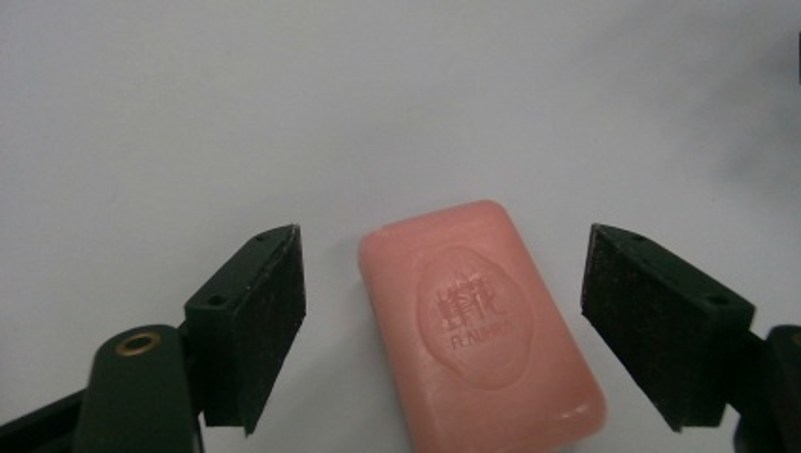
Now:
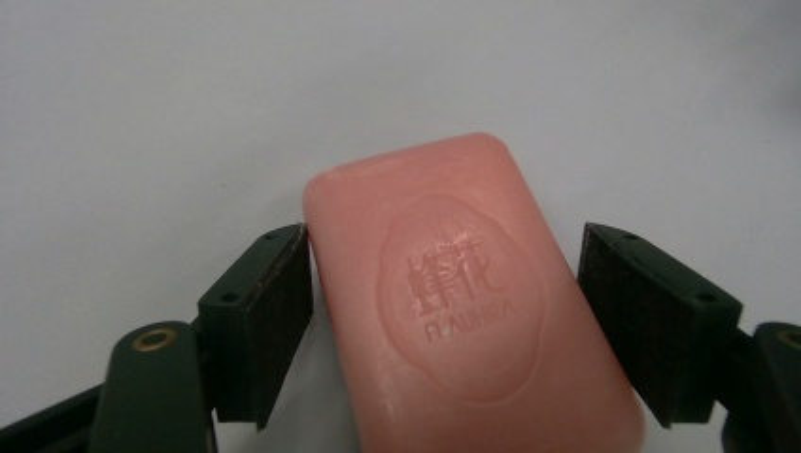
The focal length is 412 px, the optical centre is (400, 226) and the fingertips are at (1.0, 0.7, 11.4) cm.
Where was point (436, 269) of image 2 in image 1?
[457, 298]
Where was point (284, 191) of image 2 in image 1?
[340, 240]
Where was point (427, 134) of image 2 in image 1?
[446, 197]
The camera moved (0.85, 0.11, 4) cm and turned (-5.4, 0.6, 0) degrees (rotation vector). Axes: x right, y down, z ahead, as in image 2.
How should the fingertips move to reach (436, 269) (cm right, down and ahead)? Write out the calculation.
In image 1: (457, 298)
Lens distortion: small
With the camera's turn undone = (457, 298) rotated by (5.4, -0.6, 0) degrees = (452, 258)
Parallax in x = 452 − 436 = 16 px
Pixels from centre = 452 − 400 = 52 px
Depth = (focal length × move right − pixels from centre × move ahead) ÷ parallax = (412 × 0.85 − 52 × 4) ÷ 16 = (350.2 − 208) ÷ 16 = 142.2 ÷ 16 = 8.9 cm
Right of the camera = (x − centre x) × depth ÷ focal length = (436 − 400) × 8.9 ÷ 412 = 0.8 cm
Down from the camera = (y − centre y) × depth ÷ focal length = (269 − 226) × 8.9 ÷ 412 = 0.9 cm
Offset = (right, down, depth) − fingertips = (0.8, 0.9, 8.9) − (1.0, 0.7, 11.4) = (-0.2, 0.2, -2.5) cm
Is that point where the fingertips would close? yes
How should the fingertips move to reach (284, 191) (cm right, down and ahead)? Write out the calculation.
In image 1: (340, 240)
Lens distortion: small
With the camera's turn undone = (340, 240) rotated by (5.4, -0.6, 0) degrees = (336, 201)
Parallax in x = 336 − 284 = 52 px
Pixels from centre = 336 − 400 = -64 px
Depth = (focal length × move right − pixels from centre × move ahead) ÷ parallax = (412 × 0.85 − (-64) × 4) ÷ 52 = (350.2 − (-256)) ÷ 52 = 606.2 ÷ 52 = 11.7 cm
Right of the camera = (x − centre x) × depth ÷ focal length = (284 − 400) × 11.7 ÷ 412 = -3.3 cm
Down from the camera = (y − centre y) × depth ÷ focal length = (191 − 226) × 11.7 ÷ 412 = -1.0 cm
Offset = (right, down, depth) − fingertips = (-3.3, -1.0, 11.7) − (1.0, 0.7, 11.4) = (-4.3, -1.7, 0.3) cm
Is that point where the fingertips would close? maybe
